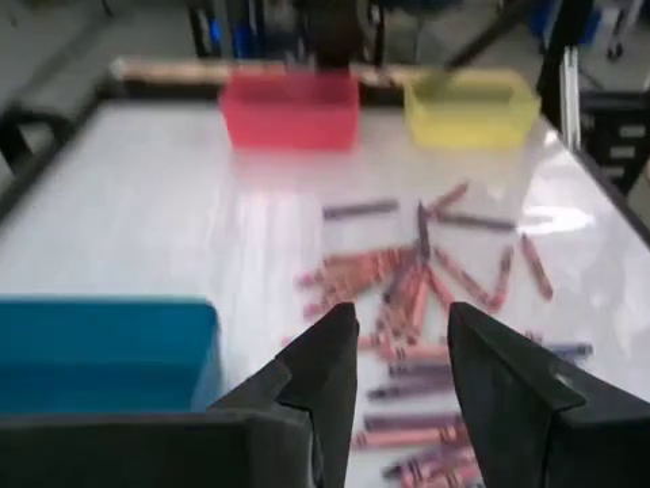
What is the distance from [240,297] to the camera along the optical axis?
430 mm

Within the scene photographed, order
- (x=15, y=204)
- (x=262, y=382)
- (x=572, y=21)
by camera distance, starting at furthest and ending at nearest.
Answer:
(x=572, y=21) → (x=15, y=204) → (x=262, y=382)

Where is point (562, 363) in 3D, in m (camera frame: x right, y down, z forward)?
(0.040, 0.020, 0.069)

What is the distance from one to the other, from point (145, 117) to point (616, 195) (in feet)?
2.387

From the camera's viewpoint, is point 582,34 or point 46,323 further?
point 582,34

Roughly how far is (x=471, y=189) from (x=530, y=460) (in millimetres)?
581

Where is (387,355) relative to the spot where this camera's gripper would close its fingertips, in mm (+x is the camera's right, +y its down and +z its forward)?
(36, 77, 272)

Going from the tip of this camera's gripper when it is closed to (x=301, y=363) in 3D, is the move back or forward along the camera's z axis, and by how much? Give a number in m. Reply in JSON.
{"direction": "back", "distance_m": 0.035}

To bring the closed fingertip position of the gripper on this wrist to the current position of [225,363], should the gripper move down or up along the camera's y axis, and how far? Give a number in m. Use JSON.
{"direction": "down", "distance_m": 0.079}

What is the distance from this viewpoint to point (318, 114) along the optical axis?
63.7 cm

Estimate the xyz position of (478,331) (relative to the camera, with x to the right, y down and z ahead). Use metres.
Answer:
(0.031, 0.017, 0.084)

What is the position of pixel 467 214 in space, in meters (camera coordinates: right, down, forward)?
(0.185, -0.038, 0.554)

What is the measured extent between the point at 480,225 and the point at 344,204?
173mm

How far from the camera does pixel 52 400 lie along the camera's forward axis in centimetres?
33.9

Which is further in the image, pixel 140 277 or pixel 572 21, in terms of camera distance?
pixel 572 21

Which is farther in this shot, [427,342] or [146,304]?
[427,342]

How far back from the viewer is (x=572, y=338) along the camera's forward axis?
396mm

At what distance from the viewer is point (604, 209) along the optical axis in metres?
0.573

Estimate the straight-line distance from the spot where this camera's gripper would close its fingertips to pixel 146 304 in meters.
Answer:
0.288

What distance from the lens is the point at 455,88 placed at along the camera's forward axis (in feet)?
2.561

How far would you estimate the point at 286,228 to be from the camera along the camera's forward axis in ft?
1.697

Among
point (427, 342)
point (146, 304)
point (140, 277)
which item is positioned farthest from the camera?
point (140, 277)

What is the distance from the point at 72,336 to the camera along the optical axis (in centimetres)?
36.7

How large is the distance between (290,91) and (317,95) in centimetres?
4.4

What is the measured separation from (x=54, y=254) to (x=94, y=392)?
186mm

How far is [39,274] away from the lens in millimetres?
442

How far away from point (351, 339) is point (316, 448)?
1.12 inches
